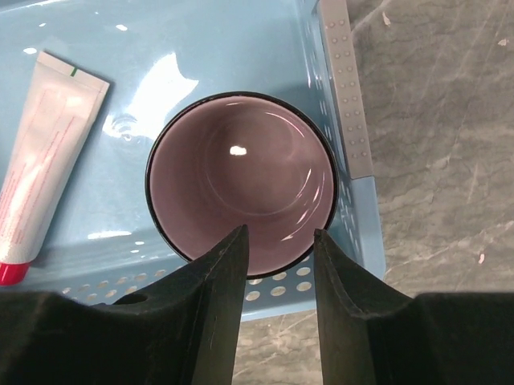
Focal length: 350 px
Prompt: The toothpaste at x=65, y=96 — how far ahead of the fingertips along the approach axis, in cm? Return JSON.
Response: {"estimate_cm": 11.1}

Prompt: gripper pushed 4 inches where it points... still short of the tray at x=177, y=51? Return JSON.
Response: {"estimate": true}

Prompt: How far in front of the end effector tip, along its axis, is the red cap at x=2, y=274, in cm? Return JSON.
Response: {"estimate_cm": 2.7}

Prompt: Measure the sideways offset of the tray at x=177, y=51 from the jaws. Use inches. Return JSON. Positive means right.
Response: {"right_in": -2.8}

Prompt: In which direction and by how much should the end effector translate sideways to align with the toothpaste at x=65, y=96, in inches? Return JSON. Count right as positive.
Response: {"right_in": -5.7}

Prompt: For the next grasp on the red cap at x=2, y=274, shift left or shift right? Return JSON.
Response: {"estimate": "left"}

